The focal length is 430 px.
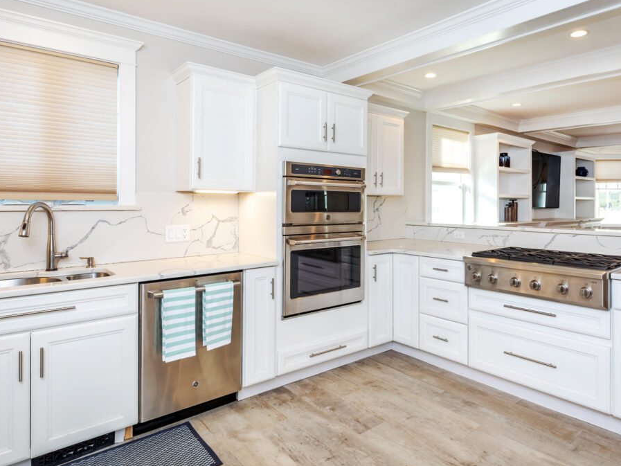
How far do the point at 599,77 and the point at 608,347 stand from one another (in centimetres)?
238

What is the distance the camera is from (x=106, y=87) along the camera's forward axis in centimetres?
286

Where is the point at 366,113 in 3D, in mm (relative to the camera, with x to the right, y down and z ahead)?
(452, -951, 3340)

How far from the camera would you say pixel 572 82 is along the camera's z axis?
3.50m

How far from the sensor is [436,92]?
4360 millimetres

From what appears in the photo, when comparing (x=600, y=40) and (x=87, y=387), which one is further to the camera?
(x=600, y=40)

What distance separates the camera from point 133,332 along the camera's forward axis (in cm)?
240

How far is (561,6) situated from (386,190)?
207 centimetres

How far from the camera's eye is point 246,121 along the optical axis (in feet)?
10.1

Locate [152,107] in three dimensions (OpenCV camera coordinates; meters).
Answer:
(-1.07, -0.86, 3.00)

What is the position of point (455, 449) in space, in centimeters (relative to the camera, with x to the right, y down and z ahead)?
(77, 115, 221)

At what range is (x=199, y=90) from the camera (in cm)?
286

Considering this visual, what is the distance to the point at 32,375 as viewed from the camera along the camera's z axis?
7.02ft

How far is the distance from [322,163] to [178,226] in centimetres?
113

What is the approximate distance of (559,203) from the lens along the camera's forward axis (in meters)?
6.63

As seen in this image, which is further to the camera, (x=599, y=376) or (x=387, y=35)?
(x=387, y=35)

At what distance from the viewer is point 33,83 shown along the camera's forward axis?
2.64m

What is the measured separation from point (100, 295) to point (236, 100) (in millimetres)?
1550

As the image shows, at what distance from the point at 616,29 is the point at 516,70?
0.99 m

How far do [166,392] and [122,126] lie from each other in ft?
5.58

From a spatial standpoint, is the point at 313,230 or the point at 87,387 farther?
the point at 313,230
